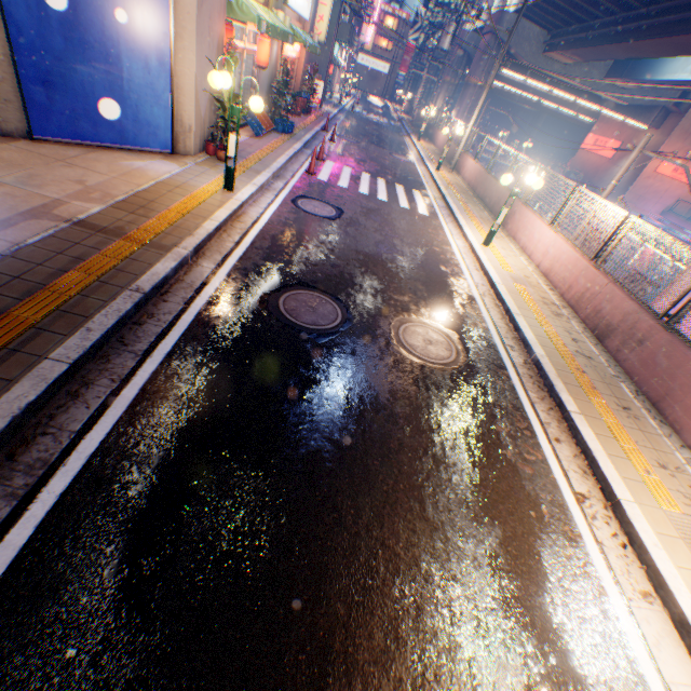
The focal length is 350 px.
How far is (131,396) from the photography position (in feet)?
11.6

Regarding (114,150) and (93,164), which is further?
(114,150)

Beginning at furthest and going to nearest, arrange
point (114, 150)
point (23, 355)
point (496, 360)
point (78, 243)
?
point (114, 150), point (496, 360), point (78, 243), point (23, 355)

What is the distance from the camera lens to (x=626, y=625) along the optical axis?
10.6 feet

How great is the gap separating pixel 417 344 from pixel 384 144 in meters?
21.5

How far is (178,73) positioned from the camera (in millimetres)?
7797

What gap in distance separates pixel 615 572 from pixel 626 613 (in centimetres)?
37

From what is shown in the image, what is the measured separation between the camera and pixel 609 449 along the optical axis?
4789 millimetres

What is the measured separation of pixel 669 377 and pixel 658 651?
4.39 m

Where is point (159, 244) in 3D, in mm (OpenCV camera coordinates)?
(-2929, -1588, 5434)

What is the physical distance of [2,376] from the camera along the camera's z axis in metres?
3.08

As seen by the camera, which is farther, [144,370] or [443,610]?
[144,370]

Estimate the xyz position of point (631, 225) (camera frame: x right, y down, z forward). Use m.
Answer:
(6.25, -2.64, 7.56)

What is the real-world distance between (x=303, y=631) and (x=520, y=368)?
5.25 m

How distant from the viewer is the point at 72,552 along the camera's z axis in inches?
97.2

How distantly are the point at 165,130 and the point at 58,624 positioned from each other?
936 cm

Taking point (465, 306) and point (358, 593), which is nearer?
point (358, 593)

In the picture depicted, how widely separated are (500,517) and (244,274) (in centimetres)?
504

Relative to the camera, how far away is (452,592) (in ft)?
9.85

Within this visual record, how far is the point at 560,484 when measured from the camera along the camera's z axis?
14.2 feet

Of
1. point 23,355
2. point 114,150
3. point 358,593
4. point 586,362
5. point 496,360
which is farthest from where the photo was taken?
point 114,150

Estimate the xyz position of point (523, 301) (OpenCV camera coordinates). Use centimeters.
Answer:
(413, -102, 804)

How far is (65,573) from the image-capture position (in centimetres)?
237
